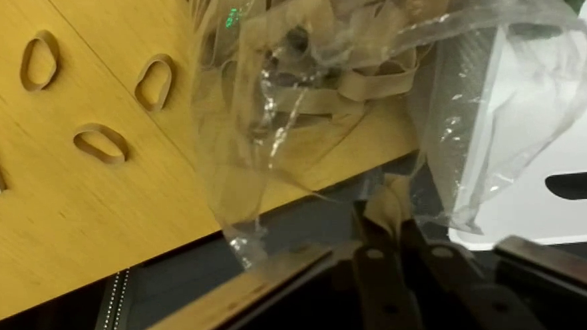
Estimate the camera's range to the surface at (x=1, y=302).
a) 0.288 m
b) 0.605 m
b) 0.605 m
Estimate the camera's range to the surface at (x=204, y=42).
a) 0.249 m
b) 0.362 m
a) 0.249 m
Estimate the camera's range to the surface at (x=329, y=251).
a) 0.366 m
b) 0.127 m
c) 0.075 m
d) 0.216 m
b) 0.127 m
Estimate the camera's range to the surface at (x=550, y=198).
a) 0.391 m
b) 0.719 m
a) 0.391 m
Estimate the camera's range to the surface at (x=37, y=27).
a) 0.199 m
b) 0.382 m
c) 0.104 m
b) 0.382 m
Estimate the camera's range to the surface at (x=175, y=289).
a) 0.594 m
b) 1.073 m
a) 0.594 m
